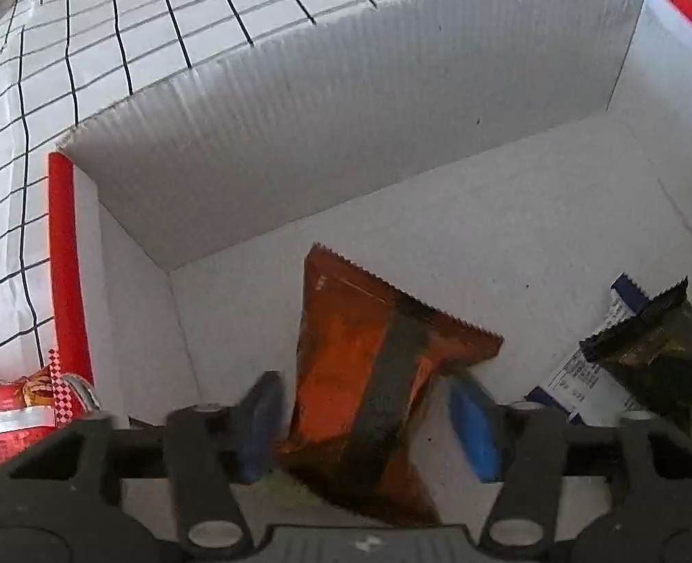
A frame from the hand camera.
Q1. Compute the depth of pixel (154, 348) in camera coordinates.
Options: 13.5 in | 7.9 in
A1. 7.9 in

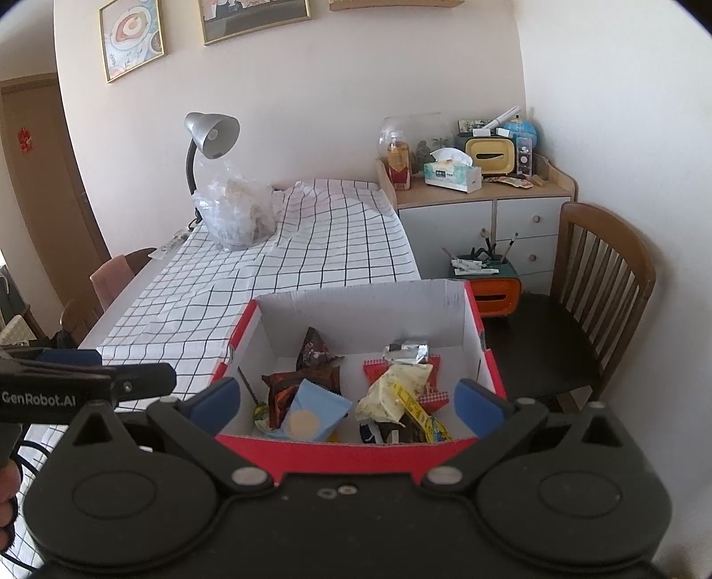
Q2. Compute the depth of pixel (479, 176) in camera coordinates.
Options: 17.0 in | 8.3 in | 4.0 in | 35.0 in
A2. 35.0 in

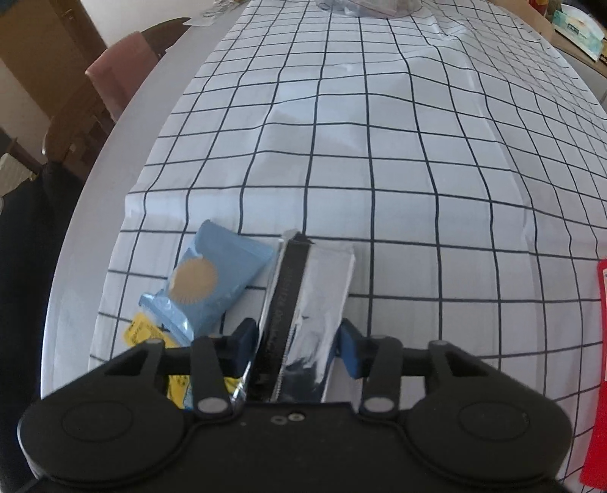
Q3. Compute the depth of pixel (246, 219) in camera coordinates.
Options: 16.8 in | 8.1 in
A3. 8.1 in

